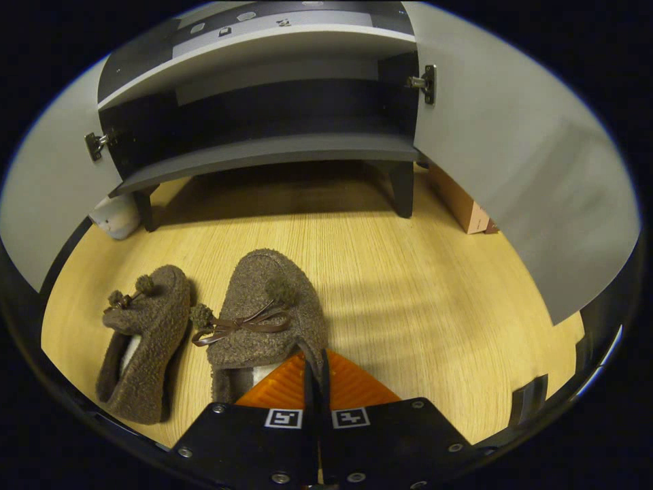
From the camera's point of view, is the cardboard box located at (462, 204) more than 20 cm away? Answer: yep
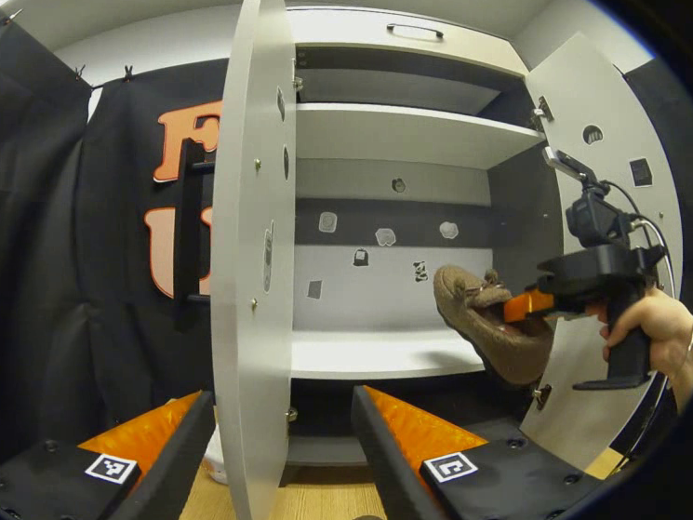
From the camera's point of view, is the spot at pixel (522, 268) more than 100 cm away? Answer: nope
